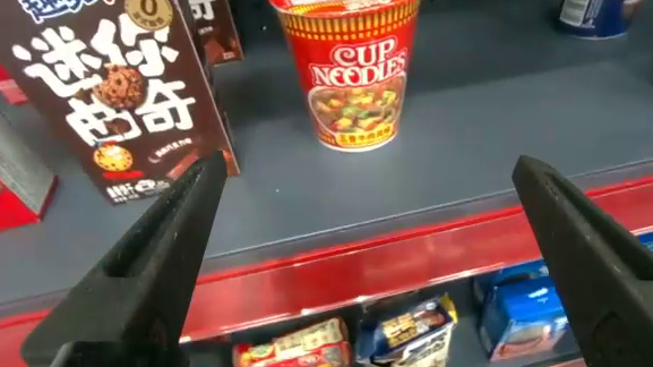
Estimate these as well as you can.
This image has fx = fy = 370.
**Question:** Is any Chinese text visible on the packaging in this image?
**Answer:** Yes, there is.

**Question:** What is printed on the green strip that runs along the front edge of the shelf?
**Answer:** The strip is red, and no printing is visible on it.

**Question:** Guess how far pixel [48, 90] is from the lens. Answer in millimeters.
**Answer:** approximately 172 millimeters

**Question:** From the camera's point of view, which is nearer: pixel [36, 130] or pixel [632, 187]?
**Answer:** pixel [632, 187]

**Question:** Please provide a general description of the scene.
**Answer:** The image shows a dark shelf with a red front edge, holding a red and white cup of instant noodles and a brown box with cookie pictures and Chinese text. Additional packaged goods are partly visible on a lower level, and a blue object stands near the upper right corner. Two dark gripper fingers extend into the view from the left and right sides.

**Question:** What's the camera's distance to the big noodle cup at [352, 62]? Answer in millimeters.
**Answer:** approximately 189 millimeters

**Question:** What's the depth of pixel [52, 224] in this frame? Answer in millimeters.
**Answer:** approximately 220 millimeters

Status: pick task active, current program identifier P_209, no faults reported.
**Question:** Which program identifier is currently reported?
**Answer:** The currently reported program identifier is P_209.

